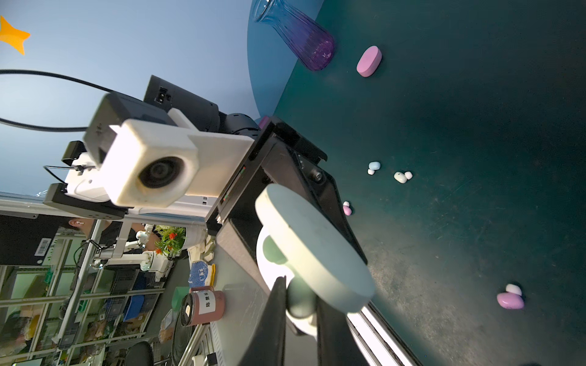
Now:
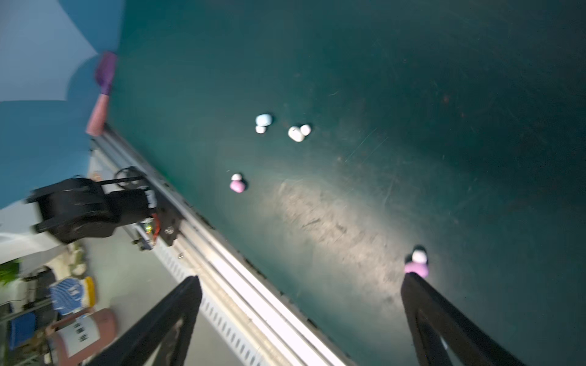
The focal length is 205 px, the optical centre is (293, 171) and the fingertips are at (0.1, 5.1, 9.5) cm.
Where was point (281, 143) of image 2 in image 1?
[386, 183]
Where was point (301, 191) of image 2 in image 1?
[399, 220]
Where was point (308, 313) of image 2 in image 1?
[398, 330]
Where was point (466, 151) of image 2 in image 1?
[560, 205]
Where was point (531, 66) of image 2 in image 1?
out of view
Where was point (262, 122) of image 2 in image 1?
[373, 167]
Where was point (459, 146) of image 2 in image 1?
[552, 200]
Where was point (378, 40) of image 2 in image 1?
[473, 118]
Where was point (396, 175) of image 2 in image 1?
[489, 217]
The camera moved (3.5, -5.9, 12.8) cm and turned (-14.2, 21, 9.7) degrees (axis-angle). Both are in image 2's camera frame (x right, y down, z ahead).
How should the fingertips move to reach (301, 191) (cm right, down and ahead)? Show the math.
Match in image 1: (399, 220)
Lens distortion: small, but non-square pixels can throw off triangulation
Estimated depth ≈ 26.9 cm
Right of the camera ≈ 1.0 cm
Down from the camera ≈ 2.3 cm
Offset = (right, down, depth) - fingertips = (1.0, 2.3, 26.9) - (0.1, 5.1, 9.5) = (0.9, -2.8, 17.4) cm
Would the fingertips close on that exact spot? no
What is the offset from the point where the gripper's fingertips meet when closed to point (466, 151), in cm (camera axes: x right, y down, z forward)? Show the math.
Match in image 1: (560, 205)
Lens distortion: small
With the camera's turn undone = (560, 205) rotated by (14.2, -21, -9.7) degrees = (418, 123)
Parallax in x = 418 - 466 = -48 px
Pixels from centre = 418 - 293 = 125 px
Depth = (focal length × move right - pixels from centre × move ahead) / parallax = (205 × 3.5 - 125 × 12.8) / (-48) = (717.5 - 1600) / (-48) = -882.5 / (-48) = 18.4 cm
Right of the camera = (x - centre x) × depth / focal length = (466 - 293) × 18.4 / 205 = 15.5 cm
Down from the camera = (y - centre y) × depth / focal length = (151 - 171) × 18.4 / 205 = -1.8 cm
Offset = (right, down, depth) - fingertips = (15.5, -1.8, 18.4) - (0.1, 5.1, 9.5) = (15.4, -6.9, 8.9) cm
Would the fingertips close on that exact spot? no
